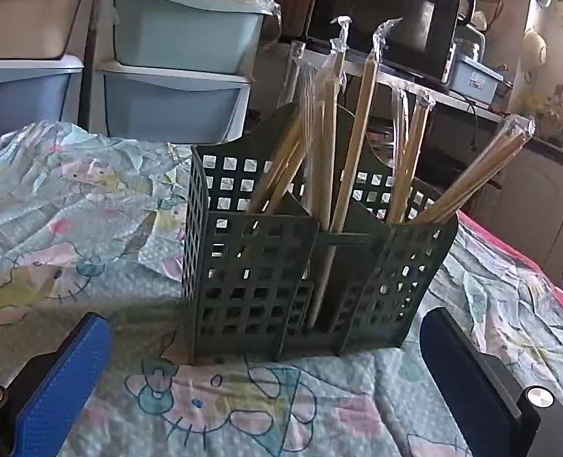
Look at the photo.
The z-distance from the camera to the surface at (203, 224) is 19.0 cm.
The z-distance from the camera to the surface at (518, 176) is 140.6 cm.
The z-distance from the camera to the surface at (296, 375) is 23.4 cm.
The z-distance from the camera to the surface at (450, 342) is 9.2 cm.
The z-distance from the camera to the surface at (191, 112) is 72.5 cm.
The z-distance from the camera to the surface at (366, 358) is 26.5 cm.
